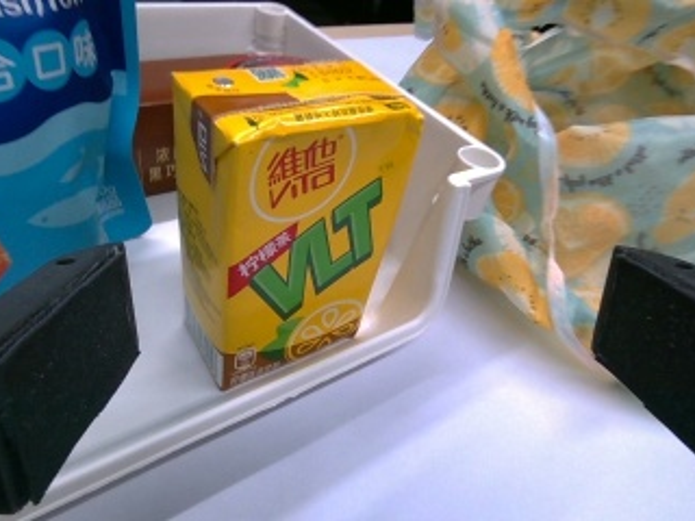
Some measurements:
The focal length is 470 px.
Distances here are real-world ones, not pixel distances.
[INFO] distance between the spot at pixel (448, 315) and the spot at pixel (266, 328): 0.105m
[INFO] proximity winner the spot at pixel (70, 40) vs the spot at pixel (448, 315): the spot at pixel (70, 40)
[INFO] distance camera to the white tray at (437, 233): 0.181m
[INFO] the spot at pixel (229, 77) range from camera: 0.131m
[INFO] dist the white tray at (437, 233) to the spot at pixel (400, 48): 0.405m
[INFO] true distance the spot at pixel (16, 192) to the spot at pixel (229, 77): 0.079m
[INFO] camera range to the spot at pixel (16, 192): 0.144m
